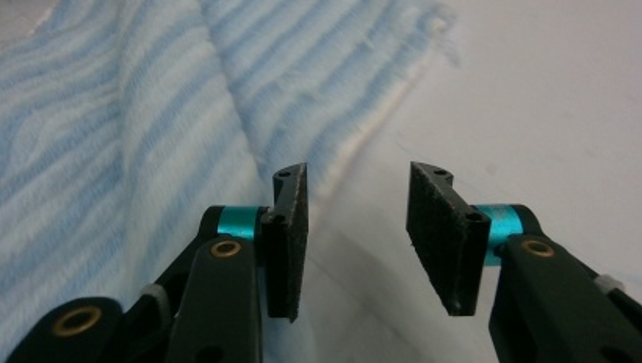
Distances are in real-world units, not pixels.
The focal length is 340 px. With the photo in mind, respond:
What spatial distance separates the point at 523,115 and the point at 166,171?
0.466 feet

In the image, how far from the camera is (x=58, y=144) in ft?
0.490

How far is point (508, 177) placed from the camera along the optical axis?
127 mm

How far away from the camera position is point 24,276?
0.400 ft

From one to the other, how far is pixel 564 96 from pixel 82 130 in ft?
0.695

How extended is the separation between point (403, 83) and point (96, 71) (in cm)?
15.2

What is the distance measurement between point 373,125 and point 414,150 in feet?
0.066

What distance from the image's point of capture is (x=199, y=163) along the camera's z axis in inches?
4.87

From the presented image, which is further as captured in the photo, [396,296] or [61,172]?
[61,172]

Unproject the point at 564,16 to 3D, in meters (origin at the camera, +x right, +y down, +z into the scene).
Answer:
(0.121, -0.082, 0.167)

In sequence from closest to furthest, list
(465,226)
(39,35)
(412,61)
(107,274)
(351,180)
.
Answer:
(465,226) < (107,274) < (351,180) < (412,61) < (39,35)

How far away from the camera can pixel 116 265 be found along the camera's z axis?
0.334 ft

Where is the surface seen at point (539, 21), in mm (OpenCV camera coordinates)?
(109, -80, 166)

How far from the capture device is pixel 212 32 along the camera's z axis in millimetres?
179

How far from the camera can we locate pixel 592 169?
12.6 cm

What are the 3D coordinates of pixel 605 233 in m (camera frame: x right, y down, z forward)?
(0.097, 0.018, 0.114)

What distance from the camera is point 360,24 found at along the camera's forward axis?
0.570 ft

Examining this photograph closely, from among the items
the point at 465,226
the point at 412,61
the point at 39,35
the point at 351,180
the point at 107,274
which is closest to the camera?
the point at 465,226

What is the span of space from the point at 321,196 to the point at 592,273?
83 mm

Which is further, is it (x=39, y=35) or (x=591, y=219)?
(x=39, y=35)

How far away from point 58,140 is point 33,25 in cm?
9.2

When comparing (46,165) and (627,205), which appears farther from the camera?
(46,165)

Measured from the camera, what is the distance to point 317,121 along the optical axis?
14.6cm
